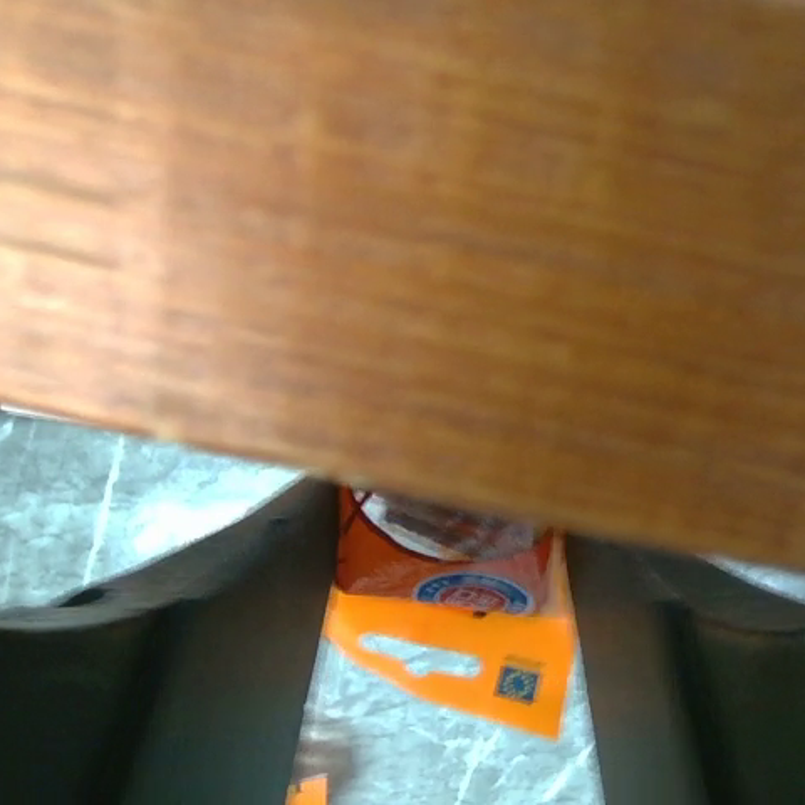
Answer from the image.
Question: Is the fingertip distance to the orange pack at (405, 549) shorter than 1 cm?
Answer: no

